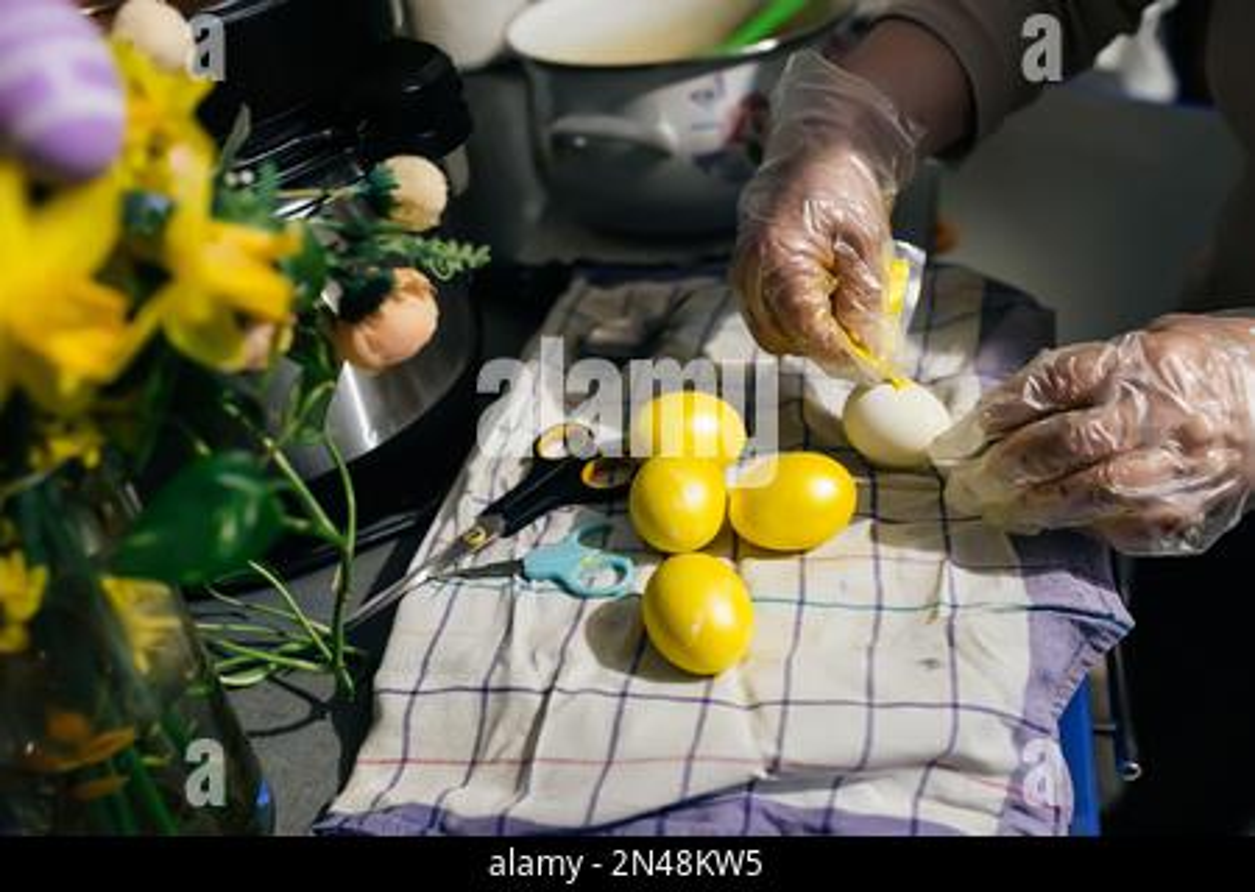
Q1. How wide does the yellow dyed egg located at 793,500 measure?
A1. ~4.3 cm

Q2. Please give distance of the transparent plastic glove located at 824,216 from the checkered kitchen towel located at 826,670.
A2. ~26.6 cm

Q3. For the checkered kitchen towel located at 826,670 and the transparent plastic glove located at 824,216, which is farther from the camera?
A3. The transparent plastic glove

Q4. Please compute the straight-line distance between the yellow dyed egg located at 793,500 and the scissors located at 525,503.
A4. ~13.1 cm

